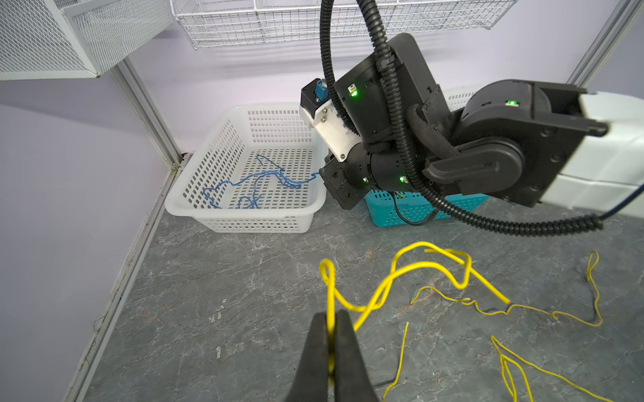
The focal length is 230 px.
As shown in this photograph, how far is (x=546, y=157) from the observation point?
0.440 feet

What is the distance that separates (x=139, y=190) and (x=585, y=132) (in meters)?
0.69

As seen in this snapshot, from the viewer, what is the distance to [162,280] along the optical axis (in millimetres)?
392

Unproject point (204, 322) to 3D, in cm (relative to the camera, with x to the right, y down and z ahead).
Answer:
(-18.6, 17.9, 34.7)

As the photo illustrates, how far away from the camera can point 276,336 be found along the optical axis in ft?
1.09

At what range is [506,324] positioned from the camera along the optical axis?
1.091 ft

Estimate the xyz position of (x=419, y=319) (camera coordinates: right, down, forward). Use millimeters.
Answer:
(139, 171, 340)

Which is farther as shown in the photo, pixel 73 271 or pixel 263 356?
pixel 73 271

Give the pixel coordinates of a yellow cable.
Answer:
(416, 264)

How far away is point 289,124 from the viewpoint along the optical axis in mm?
600

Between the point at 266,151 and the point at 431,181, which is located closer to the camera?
the point at 431,181

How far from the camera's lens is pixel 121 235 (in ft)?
1.50

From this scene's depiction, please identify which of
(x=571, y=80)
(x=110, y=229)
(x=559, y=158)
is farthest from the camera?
(x=571, y=80)

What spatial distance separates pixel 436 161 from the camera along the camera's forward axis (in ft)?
0.53

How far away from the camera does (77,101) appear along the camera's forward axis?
15.62 inches

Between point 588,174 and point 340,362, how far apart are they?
16.9cm

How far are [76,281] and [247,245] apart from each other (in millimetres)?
259

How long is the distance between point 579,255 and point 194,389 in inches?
25.22
